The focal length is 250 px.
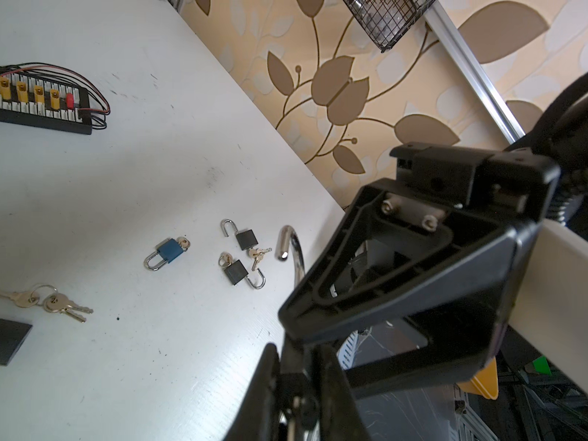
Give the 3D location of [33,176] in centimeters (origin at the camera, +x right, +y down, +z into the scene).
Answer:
(-30.5, -4.9, 29.7)

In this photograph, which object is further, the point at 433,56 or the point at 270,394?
the point at 433,56

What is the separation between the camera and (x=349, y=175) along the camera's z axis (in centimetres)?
74.3

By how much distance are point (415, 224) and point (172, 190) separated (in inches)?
15.24

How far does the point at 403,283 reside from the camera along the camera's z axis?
0.090 m

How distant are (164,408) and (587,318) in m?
0.352

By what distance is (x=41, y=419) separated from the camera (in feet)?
0.728

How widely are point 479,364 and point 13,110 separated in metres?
0.484

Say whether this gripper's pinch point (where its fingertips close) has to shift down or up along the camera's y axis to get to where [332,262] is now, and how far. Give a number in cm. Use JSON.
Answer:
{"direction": "up", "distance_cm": 3.4}

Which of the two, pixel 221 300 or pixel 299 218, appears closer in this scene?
pixel 221 300

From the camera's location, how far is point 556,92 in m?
0.482

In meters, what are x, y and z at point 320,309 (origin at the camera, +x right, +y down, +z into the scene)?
(0.010, 0.031, 0.092)

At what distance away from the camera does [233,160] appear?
52.1 centimetres

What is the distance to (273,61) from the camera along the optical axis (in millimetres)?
672

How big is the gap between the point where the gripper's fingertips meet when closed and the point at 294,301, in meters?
0.021

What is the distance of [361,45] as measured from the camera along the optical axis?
577mm

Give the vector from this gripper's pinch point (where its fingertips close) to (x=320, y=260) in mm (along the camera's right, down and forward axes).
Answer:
(10, -34, 14)

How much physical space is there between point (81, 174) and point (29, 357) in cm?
20.1

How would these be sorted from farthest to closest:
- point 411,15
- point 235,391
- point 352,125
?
point 352,125
point 411,15
point 235,391

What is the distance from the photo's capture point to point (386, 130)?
2.113 ft

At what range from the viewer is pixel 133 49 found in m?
0.486

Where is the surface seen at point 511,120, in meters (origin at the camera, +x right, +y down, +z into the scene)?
(0.465, -0.200, 0.511)

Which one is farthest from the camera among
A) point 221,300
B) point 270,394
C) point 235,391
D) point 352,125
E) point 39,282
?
point 352,125

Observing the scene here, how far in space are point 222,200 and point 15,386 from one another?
1.019 feet

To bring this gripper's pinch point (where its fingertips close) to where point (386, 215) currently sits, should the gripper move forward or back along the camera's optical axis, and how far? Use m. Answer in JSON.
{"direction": "forward", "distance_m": 0.026}

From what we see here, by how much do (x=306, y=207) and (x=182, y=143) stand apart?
301mm
